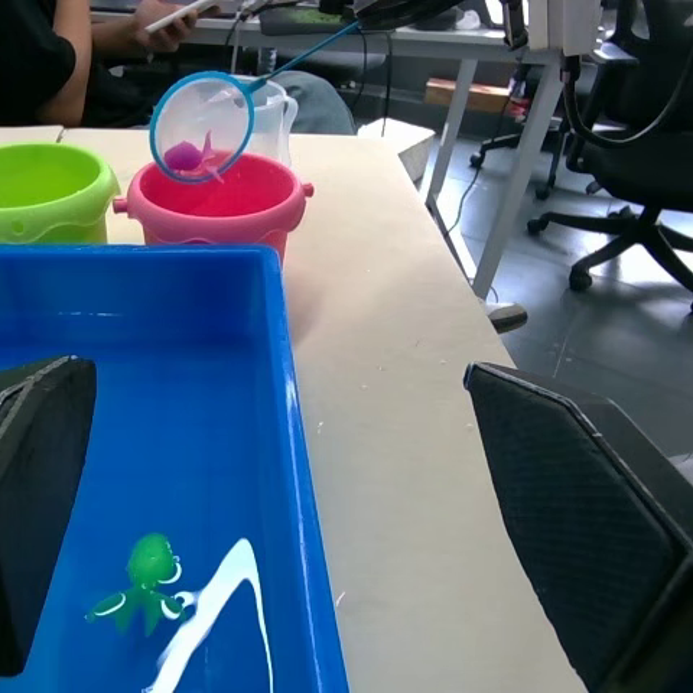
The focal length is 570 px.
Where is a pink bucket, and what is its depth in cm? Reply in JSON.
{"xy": [260, 198], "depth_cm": 41.1}
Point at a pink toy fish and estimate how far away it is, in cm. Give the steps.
Location: (184, 158)
Edge pixels: (166, 167), (213, 156)
Size in pixels = sqrt((213 - 166)**2 + (167 - 156)**2) = 48 px
Actual size ~ 3.4 cm
Depth = focal length * actual size / size in pixels = 570 * 3.4 / 48 = 40.4 cm
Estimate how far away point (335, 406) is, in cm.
33.7
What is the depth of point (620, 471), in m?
0.06
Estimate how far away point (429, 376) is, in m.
0.36
